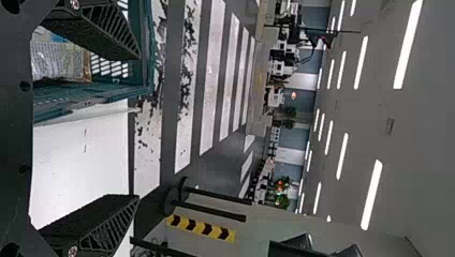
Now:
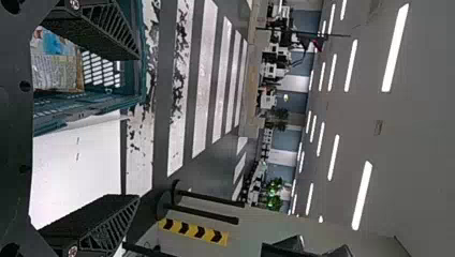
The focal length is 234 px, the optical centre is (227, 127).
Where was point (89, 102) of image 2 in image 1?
[96, 91]
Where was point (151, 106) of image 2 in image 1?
[159, 102]
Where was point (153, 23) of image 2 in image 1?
[161, 19]
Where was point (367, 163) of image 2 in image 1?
[377, 162]
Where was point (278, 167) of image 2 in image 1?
[285, 166]
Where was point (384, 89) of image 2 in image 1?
[396, 86]
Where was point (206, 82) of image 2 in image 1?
[214, 80]
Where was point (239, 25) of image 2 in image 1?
[247, 21]
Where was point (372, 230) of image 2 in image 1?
[382, 230]
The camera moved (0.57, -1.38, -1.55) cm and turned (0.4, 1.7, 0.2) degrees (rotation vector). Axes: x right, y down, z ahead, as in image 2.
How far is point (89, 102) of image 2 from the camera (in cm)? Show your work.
Match in image 1: (96, 91)
Lens distortion: small
With the camera's turn undone = (96, 91) rotated by (-0.4, -1.7, -0.2) degrees = (87, 93)
Disparity in y = 93 - 102 = -9 px, too small to triangulate
Depth by eye ~ 39.6 cm
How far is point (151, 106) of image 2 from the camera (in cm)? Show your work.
Match in image 1: (159, 102)
Lens distortion: small
With the camera's turn undone = (159, 102) rotated by (-0.4, -1.7, -0.2) degrees = (151, 104)
Disparity in y = 104 - 106 = -2 px, too small to triangulate
Depth by eye ~ 215.6 cm
